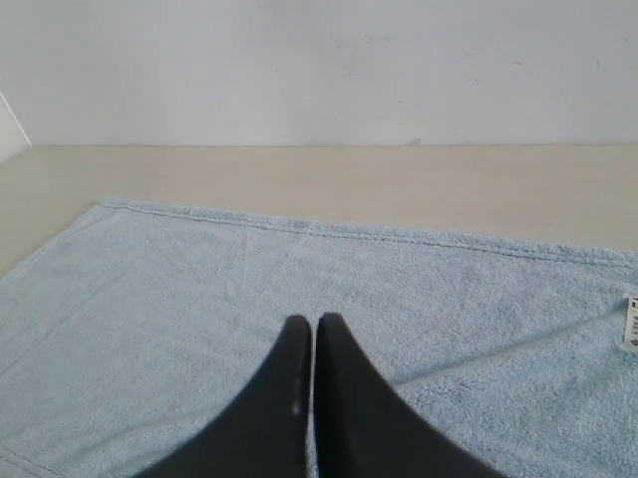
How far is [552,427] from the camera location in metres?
0.325

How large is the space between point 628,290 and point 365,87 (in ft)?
1.272

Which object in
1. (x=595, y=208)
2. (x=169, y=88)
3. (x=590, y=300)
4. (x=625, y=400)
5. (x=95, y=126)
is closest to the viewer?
(x=625, y=400)

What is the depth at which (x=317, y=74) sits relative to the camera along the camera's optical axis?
66.5cm

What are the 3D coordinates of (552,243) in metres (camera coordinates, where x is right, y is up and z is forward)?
(0.221, -0.024, 0.465)

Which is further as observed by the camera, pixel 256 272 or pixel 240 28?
pixel 240 28

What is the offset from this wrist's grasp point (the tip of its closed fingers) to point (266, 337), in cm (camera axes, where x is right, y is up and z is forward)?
(-4.6, -7.8, 33.1)

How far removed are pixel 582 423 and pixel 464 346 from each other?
0.095 m

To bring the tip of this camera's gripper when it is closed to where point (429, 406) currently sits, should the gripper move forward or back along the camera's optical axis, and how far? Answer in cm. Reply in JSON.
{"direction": "forward", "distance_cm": 23.7}

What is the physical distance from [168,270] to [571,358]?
1.367 feet

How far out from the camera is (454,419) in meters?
0.345

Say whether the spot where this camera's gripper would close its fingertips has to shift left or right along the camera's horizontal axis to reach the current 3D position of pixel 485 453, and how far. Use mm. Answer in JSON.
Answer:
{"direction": "right", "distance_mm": 110}

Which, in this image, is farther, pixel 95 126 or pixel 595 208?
pixel 95 126

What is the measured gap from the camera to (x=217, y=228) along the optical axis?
0.623m

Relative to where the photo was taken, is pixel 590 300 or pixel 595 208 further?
pixel 595 208

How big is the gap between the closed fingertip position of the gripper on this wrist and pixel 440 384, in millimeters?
282

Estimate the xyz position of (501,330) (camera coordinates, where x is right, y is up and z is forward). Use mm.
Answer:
(149, -91, 398)

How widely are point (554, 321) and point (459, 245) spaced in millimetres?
122

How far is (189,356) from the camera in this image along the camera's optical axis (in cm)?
45.4

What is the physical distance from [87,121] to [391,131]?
1.925ft

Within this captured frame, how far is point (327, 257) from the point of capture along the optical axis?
20.68 inches

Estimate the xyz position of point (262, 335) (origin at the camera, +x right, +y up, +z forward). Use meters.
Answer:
(-0.050, -0.109, 0.454)

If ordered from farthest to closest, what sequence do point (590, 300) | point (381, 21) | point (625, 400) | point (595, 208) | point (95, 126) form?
point (95, 126), point (381, 21), point (595, 208), point (590, 300), point (625, 400)

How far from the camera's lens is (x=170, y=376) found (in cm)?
43.8

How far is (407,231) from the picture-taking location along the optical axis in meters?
0.530

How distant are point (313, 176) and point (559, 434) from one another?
440 millimetres

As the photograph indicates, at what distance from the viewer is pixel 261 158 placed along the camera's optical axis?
76.4 centimetres
